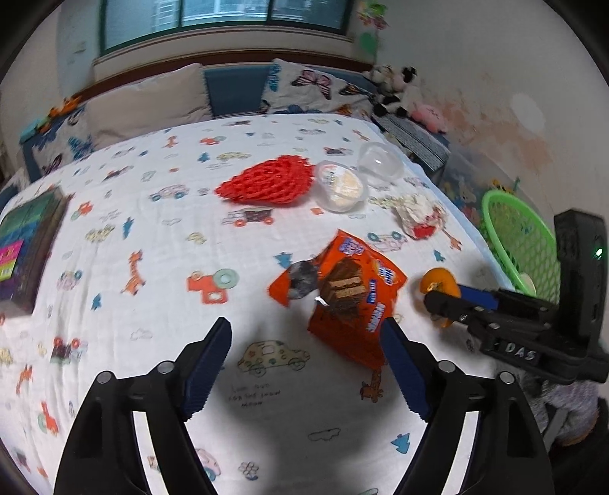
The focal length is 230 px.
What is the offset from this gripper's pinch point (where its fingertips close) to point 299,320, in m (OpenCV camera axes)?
(-0.003, 0.013, 0.051)

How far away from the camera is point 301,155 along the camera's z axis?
339 mm

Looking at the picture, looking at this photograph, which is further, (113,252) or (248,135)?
(248,135)

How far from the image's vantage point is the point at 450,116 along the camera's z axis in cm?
89.0

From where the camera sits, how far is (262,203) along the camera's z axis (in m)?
0.26

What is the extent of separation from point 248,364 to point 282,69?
1200 mm

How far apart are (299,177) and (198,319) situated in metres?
0.17

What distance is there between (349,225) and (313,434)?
0.21 metres

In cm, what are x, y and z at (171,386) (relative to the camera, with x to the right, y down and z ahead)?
(-4.5, 4.4, 6.3)

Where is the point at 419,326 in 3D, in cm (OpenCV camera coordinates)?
(10.5, 6.2, 19.0)

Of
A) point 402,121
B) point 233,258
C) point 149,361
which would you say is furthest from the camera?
point 402,121

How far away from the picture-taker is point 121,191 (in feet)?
0.81

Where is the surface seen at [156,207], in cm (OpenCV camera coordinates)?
(-17.6, -6.2, 23.6)

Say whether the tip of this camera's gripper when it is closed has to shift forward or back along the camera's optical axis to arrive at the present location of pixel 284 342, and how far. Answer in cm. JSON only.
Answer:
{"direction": "forward", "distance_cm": 3.9}

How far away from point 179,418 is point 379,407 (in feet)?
0.48

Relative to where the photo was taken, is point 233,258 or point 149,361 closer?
point 149,361

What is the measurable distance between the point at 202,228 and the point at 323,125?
365 mm

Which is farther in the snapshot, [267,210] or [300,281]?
[267,210]

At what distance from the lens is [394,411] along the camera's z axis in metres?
0.14

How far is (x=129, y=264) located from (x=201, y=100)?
98.8 centimetres

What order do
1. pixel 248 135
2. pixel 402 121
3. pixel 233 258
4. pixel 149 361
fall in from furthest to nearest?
1. pixel 402 121
2. pixel 248 135
3. pixel 233 258
4. pixel 149 361

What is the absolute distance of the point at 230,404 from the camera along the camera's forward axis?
0.442 feet

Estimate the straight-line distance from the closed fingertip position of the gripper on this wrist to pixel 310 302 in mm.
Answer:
62

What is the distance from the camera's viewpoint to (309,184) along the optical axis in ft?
0.78

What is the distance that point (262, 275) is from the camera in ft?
0.66

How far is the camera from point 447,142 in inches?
36.56

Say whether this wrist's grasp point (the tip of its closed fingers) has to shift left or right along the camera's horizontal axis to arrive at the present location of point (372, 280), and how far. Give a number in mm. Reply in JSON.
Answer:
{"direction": "right", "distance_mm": 56}
